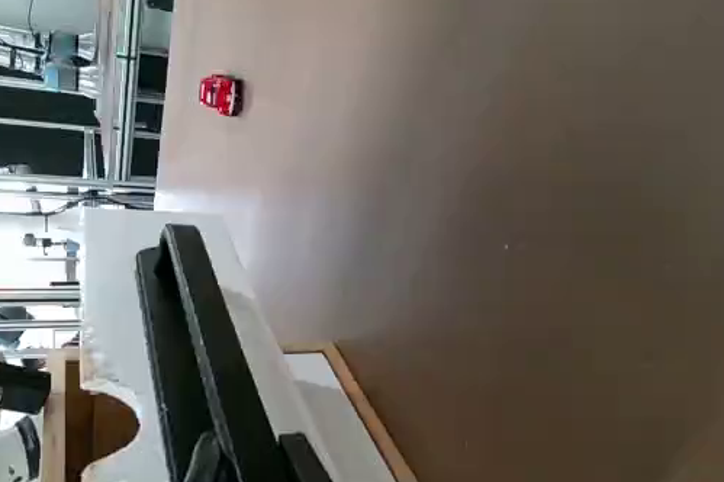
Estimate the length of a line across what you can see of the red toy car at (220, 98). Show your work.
Real span ≈ 4.9 cm
Edges: (220, 74), (220, 113)
Apparent span = 113 - 74 = 39 px
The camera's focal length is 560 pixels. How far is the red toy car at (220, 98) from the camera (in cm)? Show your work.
Depth = focal length · real span / apparent span = 560 · 4.9 / 39 = 70.4 cm
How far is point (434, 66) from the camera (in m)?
0.327
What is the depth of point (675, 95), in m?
0.195
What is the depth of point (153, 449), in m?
0.180
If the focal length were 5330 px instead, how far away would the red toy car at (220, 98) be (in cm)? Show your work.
Depth = focal length · real span / apparent span = 5330 · 4.9 / 39 = 669.7 cm
